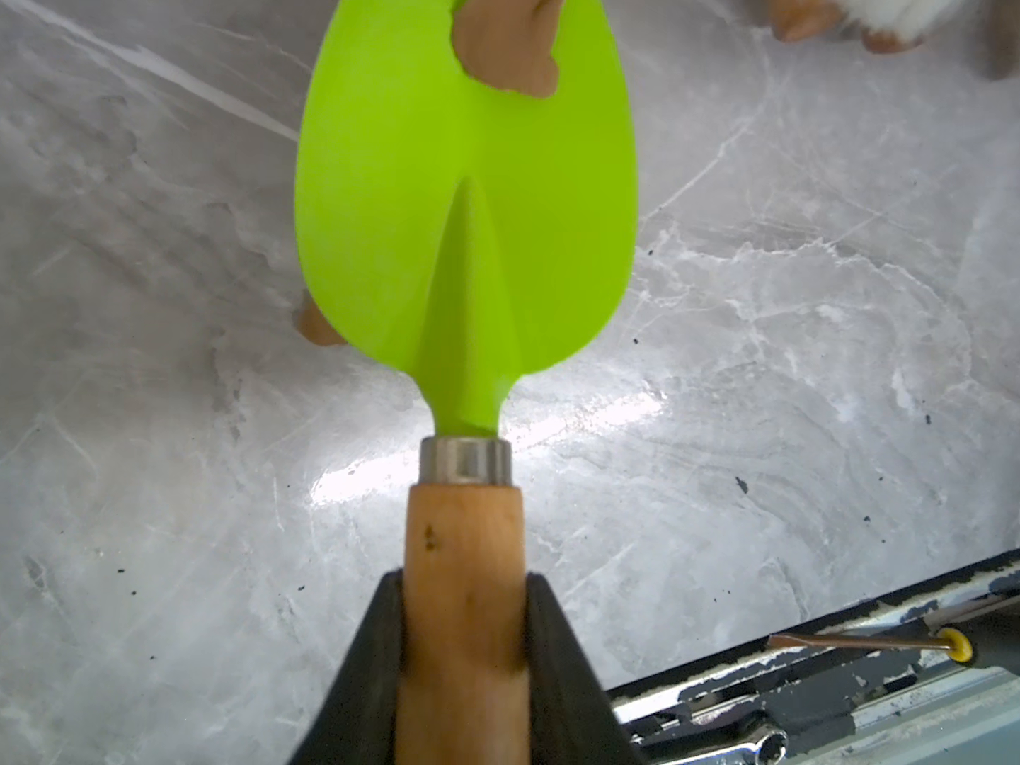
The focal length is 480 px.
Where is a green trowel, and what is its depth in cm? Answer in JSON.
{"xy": [466, 205], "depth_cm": 9.6}
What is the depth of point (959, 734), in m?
0.257
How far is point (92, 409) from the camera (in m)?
0.160
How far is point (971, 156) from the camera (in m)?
0.205
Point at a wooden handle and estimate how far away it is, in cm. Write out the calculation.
Location: (466, 674)
Opposite edges: (404, 624), (524, 624)
Span in the image = 524 - 404 = 120 px
Real span ~ 1.9 cm
Depth = focal length * real span / span in the image = 480 * 1.9 / 120 = 7.6 cm
